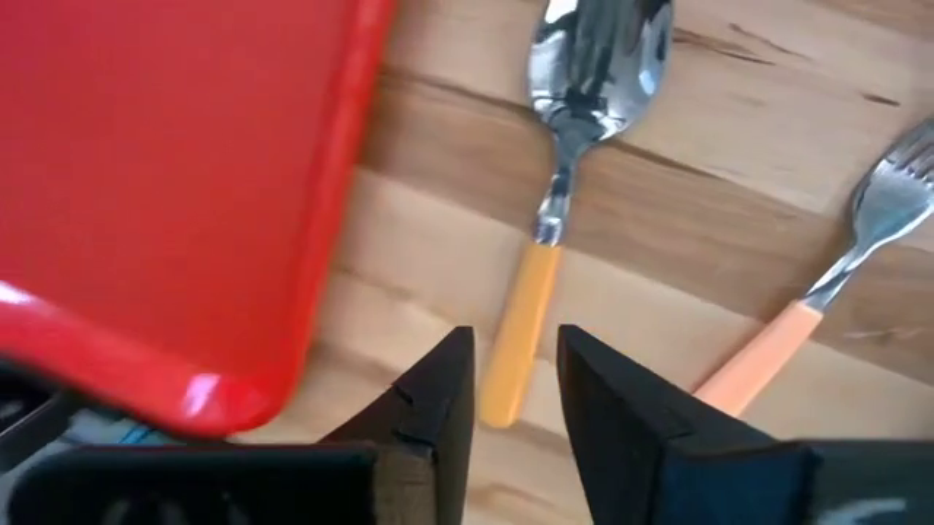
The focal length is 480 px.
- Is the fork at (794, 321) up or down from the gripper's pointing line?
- down
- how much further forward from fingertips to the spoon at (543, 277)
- around 3.4 inches
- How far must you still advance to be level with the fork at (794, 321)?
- around 2.7 inches
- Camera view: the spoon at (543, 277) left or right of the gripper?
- right
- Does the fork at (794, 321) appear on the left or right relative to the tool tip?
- right
